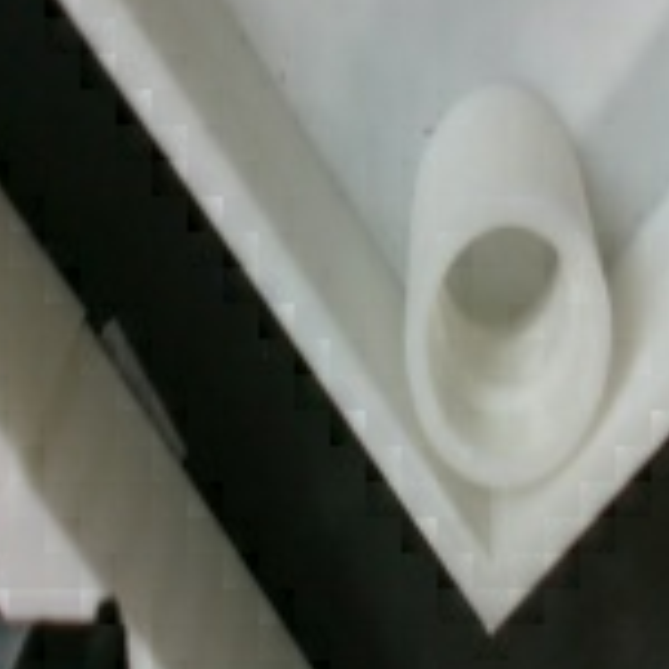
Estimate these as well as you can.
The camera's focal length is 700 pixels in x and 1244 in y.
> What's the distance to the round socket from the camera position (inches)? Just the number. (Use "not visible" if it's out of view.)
5.2
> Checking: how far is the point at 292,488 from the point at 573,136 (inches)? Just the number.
3.0
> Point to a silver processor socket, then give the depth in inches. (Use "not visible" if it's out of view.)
not visible
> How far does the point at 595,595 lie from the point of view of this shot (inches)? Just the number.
6.3
